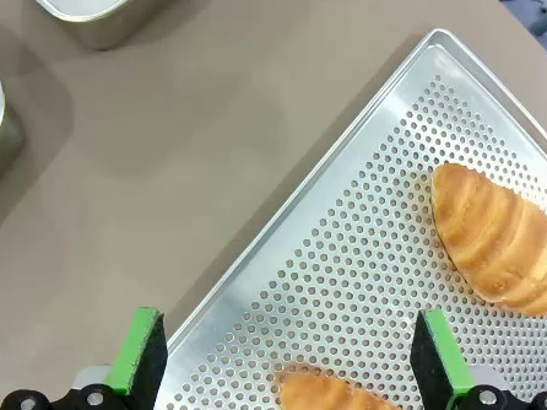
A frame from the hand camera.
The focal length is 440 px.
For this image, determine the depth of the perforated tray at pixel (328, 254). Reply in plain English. The depth is 271 millimeters.
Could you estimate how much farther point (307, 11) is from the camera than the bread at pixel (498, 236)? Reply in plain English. Point (307, 11) sits 39 millimeters further back.
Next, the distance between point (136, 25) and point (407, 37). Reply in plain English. Just about 190 millimeters.
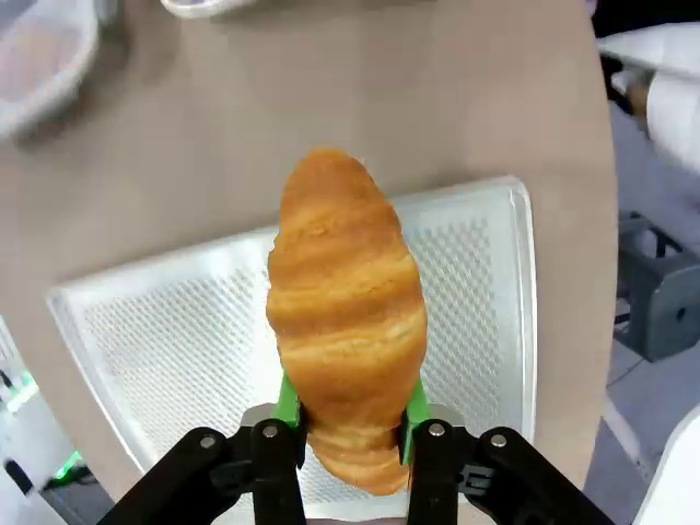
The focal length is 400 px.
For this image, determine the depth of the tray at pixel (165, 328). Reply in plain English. The depth is 303 millimeters.
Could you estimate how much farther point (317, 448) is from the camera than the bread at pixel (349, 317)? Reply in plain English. Point (317, 448) sits 23 millimeters further back.
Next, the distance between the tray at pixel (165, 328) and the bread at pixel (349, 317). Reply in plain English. Just about 249 millimeters.
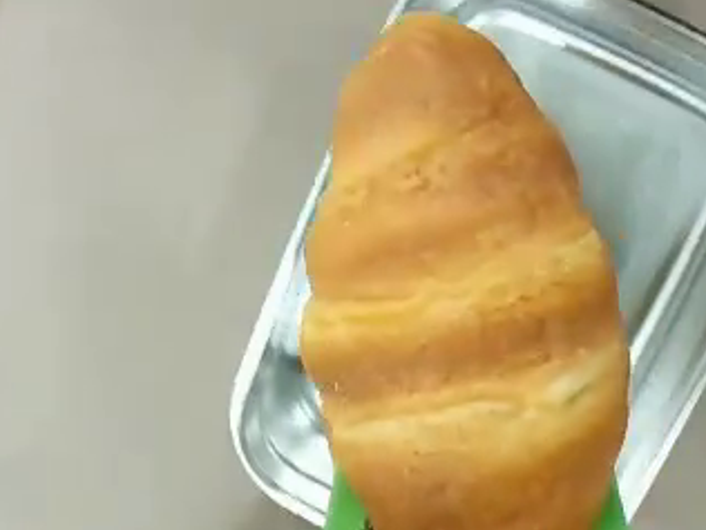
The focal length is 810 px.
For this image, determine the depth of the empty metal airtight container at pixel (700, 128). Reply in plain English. The depth is 252 millimeters.
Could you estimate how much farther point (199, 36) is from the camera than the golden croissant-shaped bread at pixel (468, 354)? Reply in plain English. Point (199, 36) sits 187 millimeters further back.
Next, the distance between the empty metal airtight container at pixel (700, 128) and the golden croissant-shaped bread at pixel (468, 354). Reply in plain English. Just about 183 millimeters.
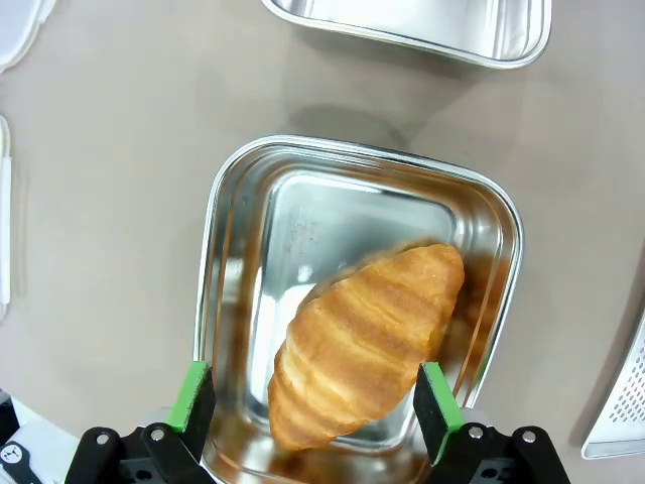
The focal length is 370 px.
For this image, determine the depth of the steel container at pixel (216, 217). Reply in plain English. The depth is 147 millimeters.
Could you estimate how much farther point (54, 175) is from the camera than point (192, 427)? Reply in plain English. Point (54, 175) sits 112 millimeters further back.
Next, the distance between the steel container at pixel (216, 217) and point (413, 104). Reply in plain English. Just about 113 millimeters.
